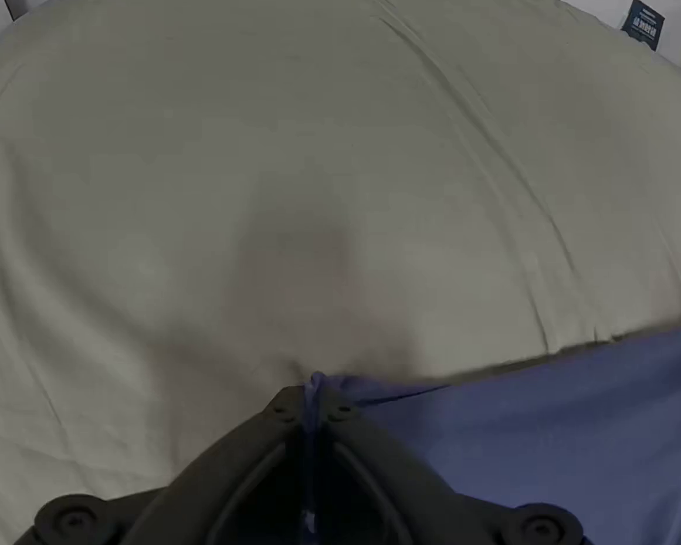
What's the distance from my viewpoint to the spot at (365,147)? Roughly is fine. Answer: 173 mm
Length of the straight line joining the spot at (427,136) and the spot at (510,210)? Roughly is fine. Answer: 64 mm
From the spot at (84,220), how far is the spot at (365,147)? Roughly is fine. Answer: 159 mm
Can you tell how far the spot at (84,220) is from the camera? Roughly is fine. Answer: 141 mm
